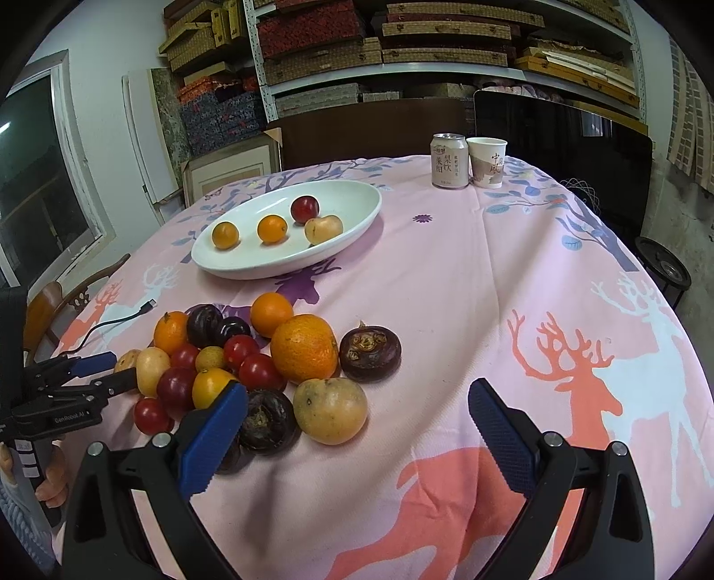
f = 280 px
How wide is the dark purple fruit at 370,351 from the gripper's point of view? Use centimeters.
4.0 centimeters.
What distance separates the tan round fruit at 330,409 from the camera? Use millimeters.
132 millimeters.
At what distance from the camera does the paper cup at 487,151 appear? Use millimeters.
359 millimeters.
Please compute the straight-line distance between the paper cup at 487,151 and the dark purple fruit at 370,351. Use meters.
0.388 meters.
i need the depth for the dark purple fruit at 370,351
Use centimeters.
17.4 centimeters.
